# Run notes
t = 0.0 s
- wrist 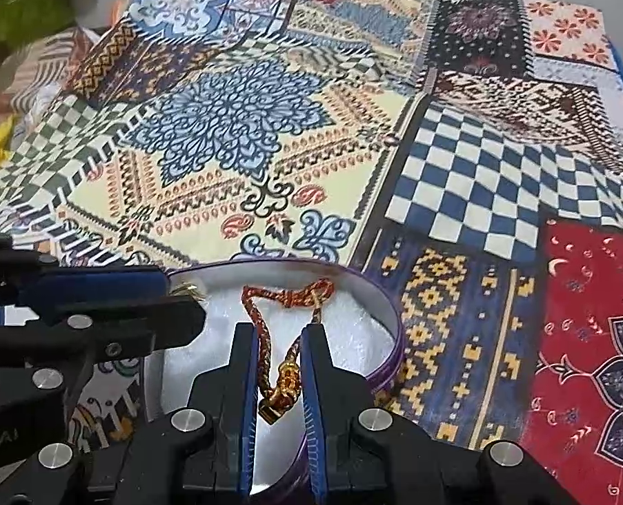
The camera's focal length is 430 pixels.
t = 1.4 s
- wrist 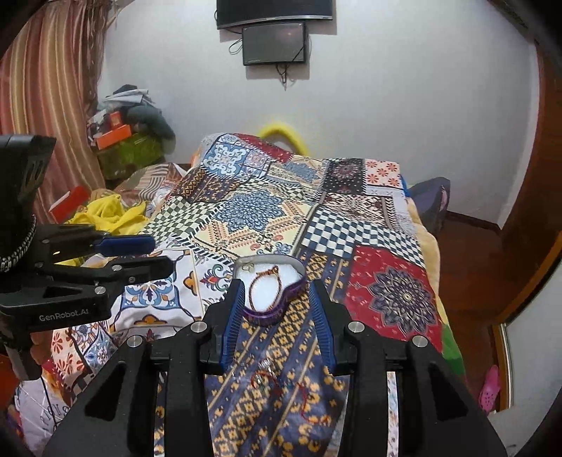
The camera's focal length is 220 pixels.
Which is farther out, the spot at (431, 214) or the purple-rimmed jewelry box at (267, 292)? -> spot at (431, 214)
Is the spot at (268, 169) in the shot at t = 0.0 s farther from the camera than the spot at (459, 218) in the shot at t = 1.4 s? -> no
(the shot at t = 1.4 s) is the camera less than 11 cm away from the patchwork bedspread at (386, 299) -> no
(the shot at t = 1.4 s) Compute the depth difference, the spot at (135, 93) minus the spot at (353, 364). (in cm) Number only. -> 110.9
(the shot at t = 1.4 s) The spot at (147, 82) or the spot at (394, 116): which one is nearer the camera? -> spot at (394, 116)
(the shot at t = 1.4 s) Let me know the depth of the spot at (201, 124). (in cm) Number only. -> 142.7
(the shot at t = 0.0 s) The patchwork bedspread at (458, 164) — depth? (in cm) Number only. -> 22.7
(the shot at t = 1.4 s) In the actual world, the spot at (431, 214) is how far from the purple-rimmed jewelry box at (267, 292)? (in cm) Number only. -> 126.3
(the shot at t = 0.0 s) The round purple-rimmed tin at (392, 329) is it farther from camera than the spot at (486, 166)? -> no
